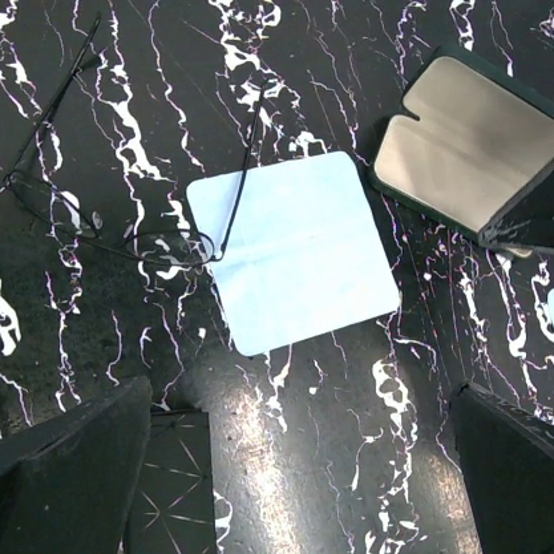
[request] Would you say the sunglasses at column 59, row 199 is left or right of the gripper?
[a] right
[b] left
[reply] b
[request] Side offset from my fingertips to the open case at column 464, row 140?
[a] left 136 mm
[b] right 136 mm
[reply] b
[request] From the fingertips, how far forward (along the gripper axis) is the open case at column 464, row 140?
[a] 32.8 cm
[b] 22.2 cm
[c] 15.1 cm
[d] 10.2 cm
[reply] a
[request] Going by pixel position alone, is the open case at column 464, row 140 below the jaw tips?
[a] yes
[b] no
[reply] b
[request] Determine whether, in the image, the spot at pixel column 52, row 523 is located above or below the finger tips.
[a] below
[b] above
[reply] a
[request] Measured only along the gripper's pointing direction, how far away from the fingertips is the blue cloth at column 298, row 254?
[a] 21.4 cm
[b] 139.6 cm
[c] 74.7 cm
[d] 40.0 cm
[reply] a
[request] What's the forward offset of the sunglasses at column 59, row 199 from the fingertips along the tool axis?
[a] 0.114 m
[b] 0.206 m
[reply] b
